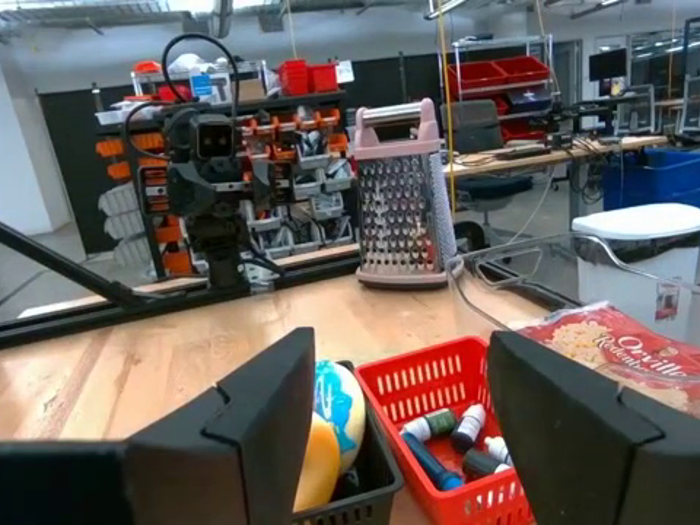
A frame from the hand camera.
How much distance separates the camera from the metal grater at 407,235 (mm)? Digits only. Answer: 665
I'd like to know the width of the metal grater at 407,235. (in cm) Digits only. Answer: 12.0
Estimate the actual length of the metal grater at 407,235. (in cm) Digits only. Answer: 25.0
